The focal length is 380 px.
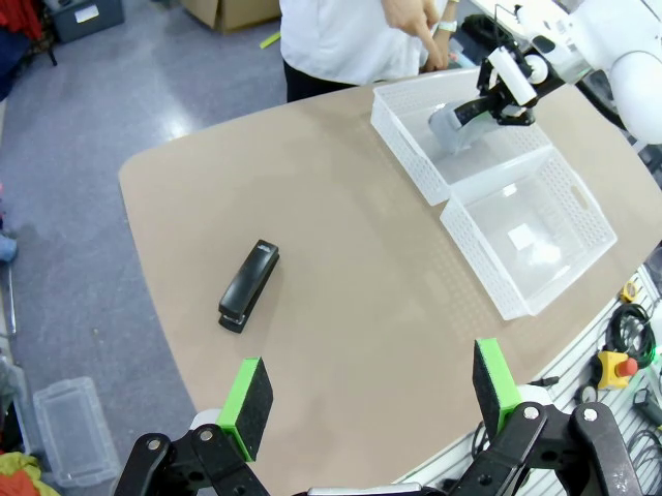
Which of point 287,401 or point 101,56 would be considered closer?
point 287,401

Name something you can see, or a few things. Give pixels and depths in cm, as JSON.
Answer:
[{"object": "stapler", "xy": [250, 286], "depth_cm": 43.5}]

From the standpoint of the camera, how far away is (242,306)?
0.418 meters

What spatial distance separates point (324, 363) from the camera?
1.523 feet

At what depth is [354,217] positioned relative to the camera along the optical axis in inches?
21.89

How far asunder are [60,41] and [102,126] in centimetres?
121.1

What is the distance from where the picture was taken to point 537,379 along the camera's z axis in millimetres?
629

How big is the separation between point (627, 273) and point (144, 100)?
2.169 meters

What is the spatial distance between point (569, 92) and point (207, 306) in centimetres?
103.7

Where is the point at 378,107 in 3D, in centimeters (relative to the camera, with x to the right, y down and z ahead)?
(7.4, -24.2, 58.6)

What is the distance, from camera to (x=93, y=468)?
1.026m

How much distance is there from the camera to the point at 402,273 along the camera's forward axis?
0.531 meters

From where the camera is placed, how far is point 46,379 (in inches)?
44.26

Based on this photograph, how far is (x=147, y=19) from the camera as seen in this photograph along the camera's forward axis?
6.775ft

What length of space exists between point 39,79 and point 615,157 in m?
2.998

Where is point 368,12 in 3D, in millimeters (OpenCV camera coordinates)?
(70, -473, 628)

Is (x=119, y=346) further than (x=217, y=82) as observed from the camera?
No

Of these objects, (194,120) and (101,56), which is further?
(101,56)
